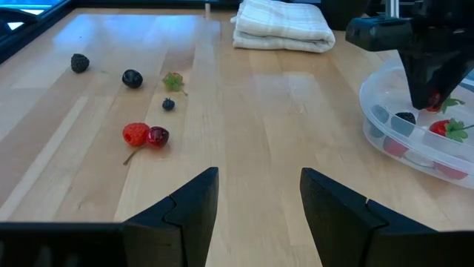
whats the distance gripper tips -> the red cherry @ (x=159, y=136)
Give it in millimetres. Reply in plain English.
The distance separating the red cherry @ (x=159, y=136) from the fingertips is 159 millimeters.
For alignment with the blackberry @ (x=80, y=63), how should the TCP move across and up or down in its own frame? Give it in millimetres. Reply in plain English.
Aligning the claw with the blackberry @ (x=80, y=63) in gripper coordinates takes 238 millimeters left and 37 millimeters up.
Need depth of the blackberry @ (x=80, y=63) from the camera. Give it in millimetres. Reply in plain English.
Seen from the camera, the blackberry @ (x=80, y=63) lies at a depth of 340 millimeters.
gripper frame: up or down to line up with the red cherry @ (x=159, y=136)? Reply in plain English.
In the end effector's frame, pointing straight at the red cherry @ (x=159, y=136) requires the gripper to move down.
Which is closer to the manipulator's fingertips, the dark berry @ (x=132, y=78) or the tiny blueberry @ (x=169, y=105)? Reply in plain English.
Between the dark berry @ (x=132, y=78) and the tiny blueberry @ (x=169, y=105), my fingertips are closest to the tiny blueberry.
